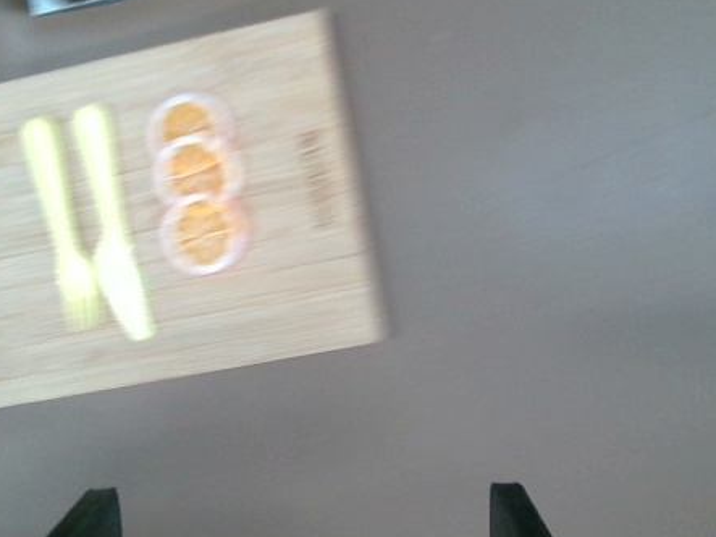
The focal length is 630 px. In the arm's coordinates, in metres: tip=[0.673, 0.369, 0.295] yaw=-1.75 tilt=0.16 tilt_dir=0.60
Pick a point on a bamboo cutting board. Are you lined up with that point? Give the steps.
Bamboo cutting board: at (299, 293)
Spot straight below the gripper: (376, 350)
Error right in the image ≈ -0.053 m
Error up in the image ≈ 0.042 m
Image right, in the arm's axes = (cos(yaw), sin(yaw)) = (cos(-1.75), sin(-1.75)) = (-0.178, -0.984)
Image up, in the arm's axes = (-sin(yaw), cos(yaw)) = (0.984, -0.178)
Move = error right * image right + error up * image up = -0.053 * (-0.178, -0.984) + 0.042 * (0.984, -0.178) = (0.051, 0.045) m
New position = tip + move = (0.673, 0.369) + (0.051, 0.045) = (0.724, 0.414) m
Distance to move = sqrt(0.051^2 + 0.045^2) = 0.068 m
Lined up (within 0.02 m)? 0.068 >= 0.02, so no
